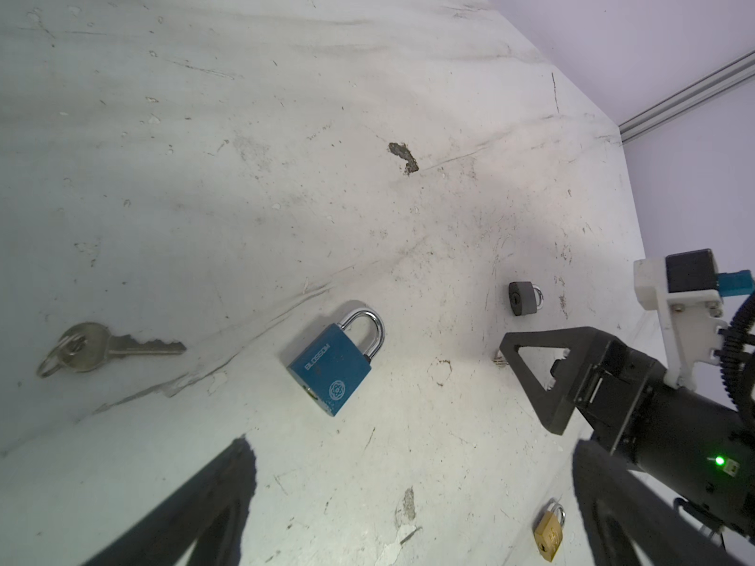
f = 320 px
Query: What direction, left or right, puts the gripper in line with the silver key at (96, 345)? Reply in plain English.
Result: In this image, the silver key at (96, 345) sits on the gripper's left.
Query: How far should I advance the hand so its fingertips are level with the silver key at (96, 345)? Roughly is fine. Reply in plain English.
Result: Moving straight along its axis, the tool tip reaches the level of the silver key at (96, 345) after 5 centimetres.
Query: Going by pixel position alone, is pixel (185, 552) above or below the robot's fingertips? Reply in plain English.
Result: Pixel (185, 552) appears below the robot's fingertips in the photo.
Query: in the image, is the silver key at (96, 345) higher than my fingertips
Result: Yes.
